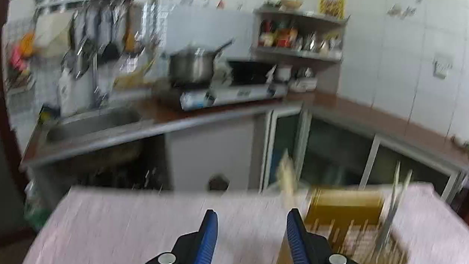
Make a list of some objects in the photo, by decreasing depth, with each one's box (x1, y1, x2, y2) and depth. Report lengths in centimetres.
corner shelf: [254, 6, 349, 31], 161.3 cm
corner shelf: [252, 46, 343, 63], 157.0 cm
silver cooking pot: [169, 39, 234, 84], 103.6 cm
metal faucet: [92, 51, 108, 109], 99.1 cm
gas stove: [157, 82, 287, 111], 98.5 cm
black ladle: [98, 8, 120, 65], 92.8 cm
white soap bottle: [58, 68, 77, 116], 88.7 cm
metal sink: [46, 108, 141, 143], 83.8 cm

